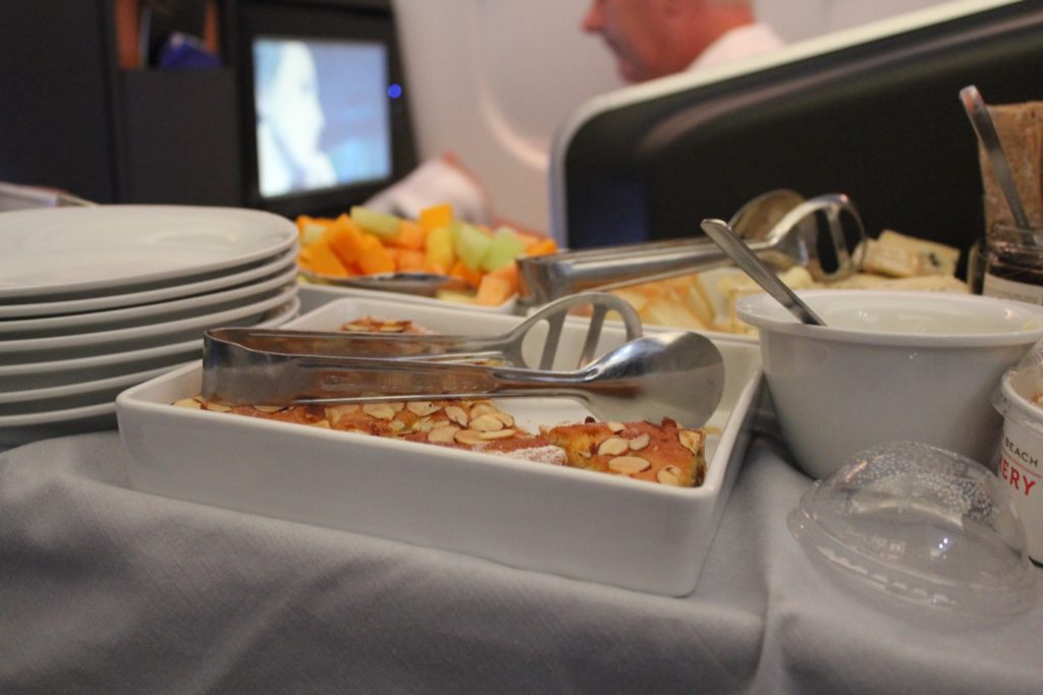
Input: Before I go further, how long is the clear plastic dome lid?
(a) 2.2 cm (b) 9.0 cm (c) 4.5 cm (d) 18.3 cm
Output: (b)
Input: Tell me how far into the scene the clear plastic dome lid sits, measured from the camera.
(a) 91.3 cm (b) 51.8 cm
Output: (b)
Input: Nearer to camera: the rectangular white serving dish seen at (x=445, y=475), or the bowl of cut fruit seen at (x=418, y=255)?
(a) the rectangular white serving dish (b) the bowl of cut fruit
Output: (a)
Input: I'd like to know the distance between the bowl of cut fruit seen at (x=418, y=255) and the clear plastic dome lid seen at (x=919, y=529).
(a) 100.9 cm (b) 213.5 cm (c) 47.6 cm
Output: (c)
